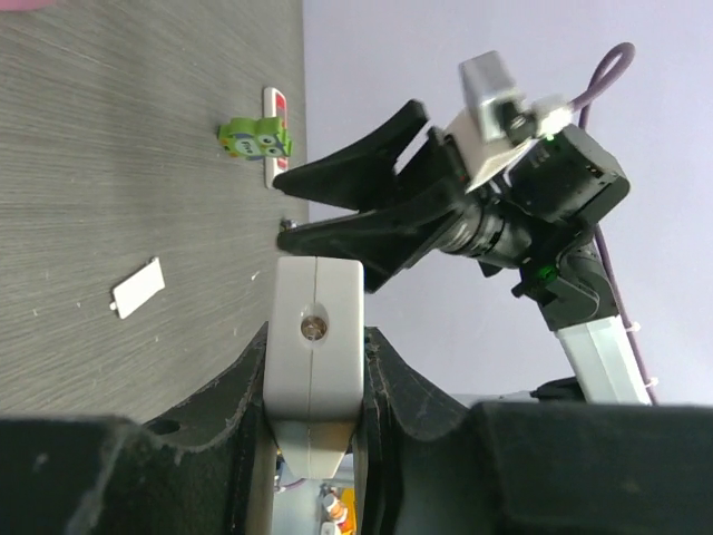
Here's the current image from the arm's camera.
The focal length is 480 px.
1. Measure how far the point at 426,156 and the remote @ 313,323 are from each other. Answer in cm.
26.3 cm
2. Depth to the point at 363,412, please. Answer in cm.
9.9 cm
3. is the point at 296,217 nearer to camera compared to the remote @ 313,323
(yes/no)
No
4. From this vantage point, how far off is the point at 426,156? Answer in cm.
34.3 cm
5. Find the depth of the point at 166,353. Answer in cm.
39.7 cm
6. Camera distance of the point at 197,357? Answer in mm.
450 mm
